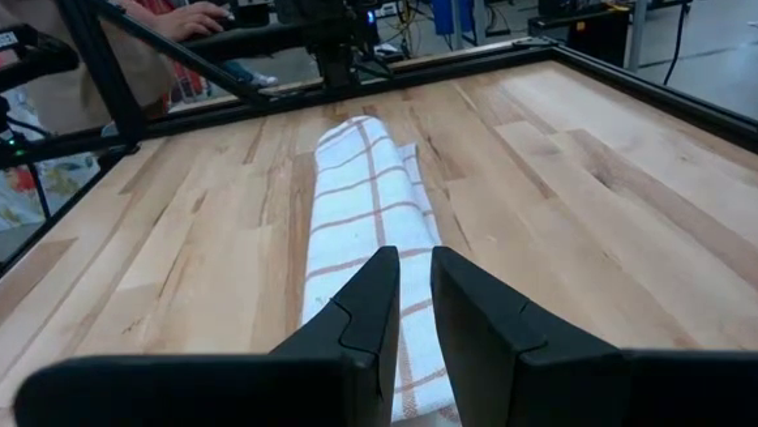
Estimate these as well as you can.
* **L/R of the towel seen at (372, 206) w.r.t. gripper:** Left
* **fingertip plane to the towel seen at (372, 206):** 0.244 m
